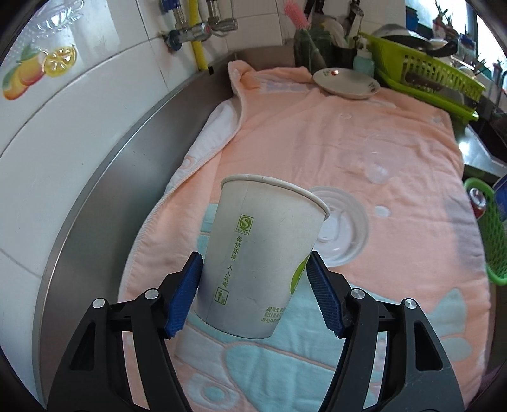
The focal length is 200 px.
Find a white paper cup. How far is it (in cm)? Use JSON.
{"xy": [268, 221], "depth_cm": 9.3}
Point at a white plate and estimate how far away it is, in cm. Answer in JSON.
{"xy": [347, 83], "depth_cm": 41.7}
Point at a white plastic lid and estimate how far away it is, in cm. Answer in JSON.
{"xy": [344, 235], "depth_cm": 20.0}
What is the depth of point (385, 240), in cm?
18.8
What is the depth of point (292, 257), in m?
0.095
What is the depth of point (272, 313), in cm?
9.3
